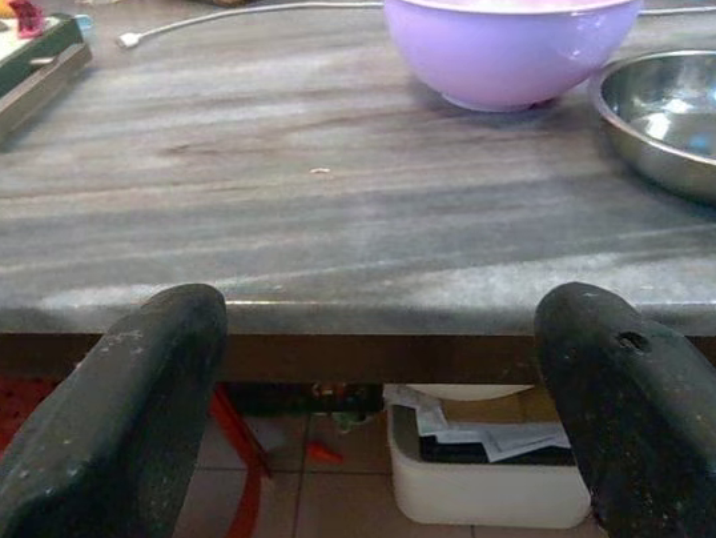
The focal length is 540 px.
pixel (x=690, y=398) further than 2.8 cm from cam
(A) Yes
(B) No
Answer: A
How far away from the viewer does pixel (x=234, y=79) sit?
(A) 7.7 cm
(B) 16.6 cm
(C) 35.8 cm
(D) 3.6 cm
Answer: C
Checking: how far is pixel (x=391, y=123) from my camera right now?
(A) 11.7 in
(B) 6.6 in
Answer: A
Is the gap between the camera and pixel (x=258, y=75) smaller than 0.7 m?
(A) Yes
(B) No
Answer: A
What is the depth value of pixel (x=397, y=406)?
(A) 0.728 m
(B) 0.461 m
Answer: A
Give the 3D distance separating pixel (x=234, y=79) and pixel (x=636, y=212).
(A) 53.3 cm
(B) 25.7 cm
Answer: B
